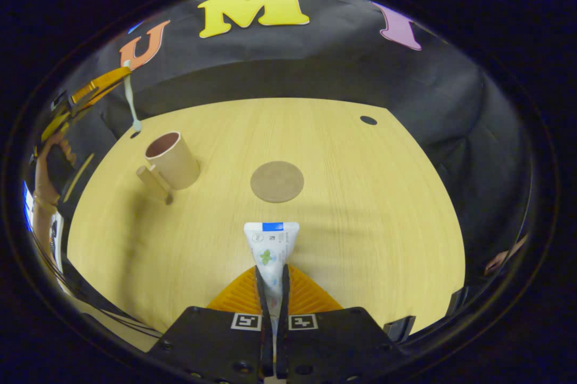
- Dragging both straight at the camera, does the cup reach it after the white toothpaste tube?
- yes
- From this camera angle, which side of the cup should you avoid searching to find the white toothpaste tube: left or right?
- left
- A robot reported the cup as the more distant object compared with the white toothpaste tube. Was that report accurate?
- yes
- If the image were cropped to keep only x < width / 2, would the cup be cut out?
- no
